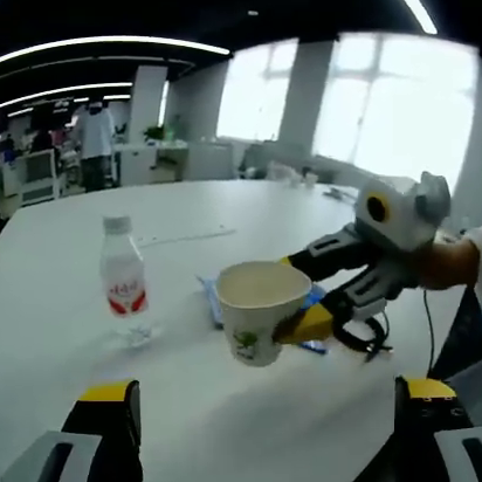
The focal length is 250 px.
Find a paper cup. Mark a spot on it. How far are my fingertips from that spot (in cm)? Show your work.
Where the fingertips would meet: at (254, 372), depth ≈ 12.4 cm
Paper cup: at (259, 311), depth ≈ 18.0 cm
Forward = object depth − fingertip depth = 18.0 − 12.4 = 5.6 cm
Right of the fingertips ≈ 0.2 cm
Down from the fingertips ≈ -2.5 cm
Straight-line distance = √(forward² + right² + down²) = √(5.6² + 0.2² + (-2.5)²) = 6.1 cm
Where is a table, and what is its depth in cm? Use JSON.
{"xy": [247, 456], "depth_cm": 20.5}
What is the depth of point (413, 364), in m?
0.34
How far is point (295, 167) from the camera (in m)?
2.66
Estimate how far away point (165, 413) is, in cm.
22.9
